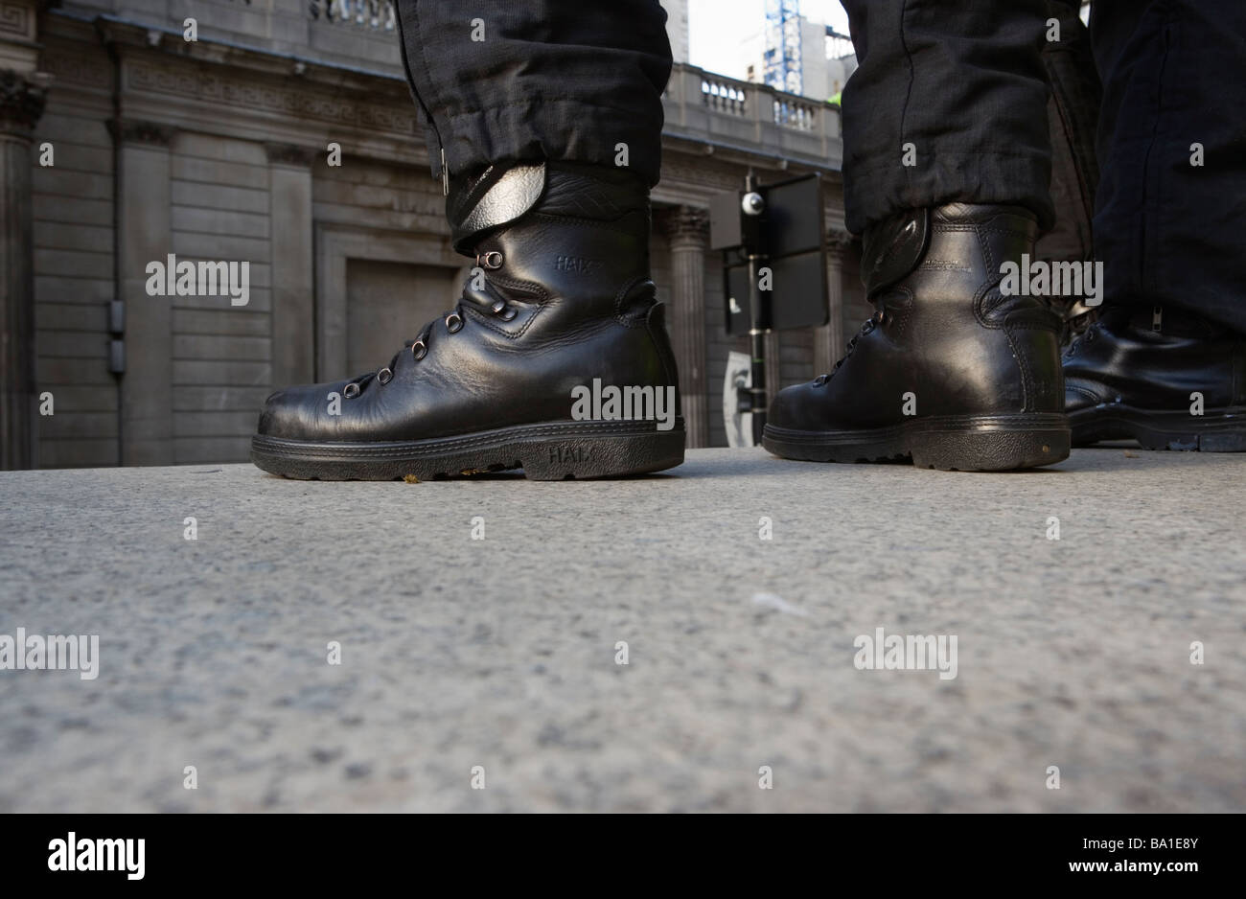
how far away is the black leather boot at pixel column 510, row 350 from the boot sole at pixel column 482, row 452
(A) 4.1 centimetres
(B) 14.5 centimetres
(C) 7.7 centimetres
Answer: (C)
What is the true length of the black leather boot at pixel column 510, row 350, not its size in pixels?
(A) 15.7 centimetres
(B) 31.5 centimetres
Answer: (B)
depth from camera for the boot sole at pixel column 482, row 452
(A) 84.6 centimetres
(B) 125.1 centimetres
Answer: (A)
